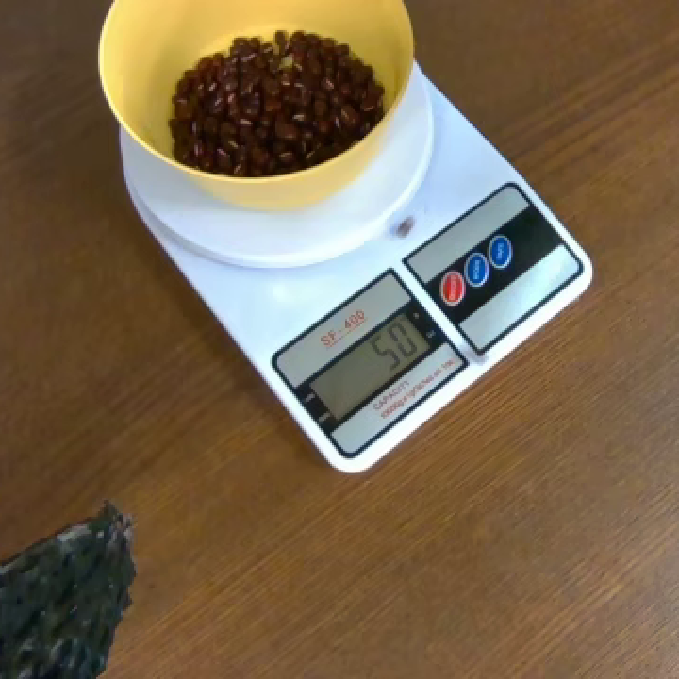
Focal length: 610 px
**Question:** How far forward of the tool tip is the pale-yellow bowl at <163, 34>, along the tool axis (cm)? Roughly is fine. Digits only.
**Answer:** 21

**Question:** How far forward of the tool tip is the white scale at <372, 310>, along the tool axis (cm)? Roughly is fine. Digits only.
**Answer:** 18

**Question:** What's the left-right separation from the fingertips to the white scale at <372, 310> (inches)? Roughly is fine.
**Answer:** 1 to the left

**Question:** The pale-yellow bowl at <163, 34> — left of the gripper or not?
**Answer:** Yes.

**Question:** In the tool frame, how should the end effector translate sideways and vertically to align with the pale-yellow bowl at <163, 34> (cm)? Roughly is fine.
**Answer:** 11 to the left and 8 up

